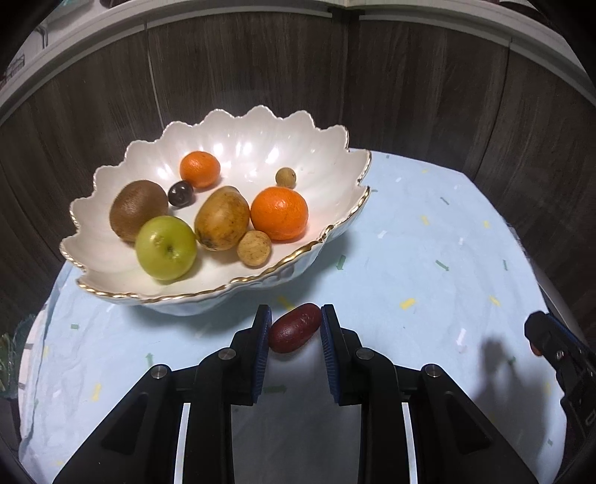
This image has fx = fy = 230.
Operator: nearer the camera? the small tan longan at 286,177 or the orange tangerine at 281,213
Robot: the orange tangerine
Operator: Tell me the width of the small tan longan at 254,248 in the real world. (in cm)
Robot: 2.4 cm
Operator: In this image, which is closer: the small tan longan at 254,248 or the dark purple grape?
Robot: the small tan longan
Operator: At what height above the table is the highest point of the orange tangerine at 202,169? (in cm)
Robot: 5.0 cm
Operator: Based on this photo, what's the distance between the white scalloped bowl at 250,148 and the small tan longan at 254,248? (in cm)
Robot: 17.5 cm
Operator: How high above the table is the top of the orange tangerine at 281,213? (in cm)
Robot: 4.9 cm
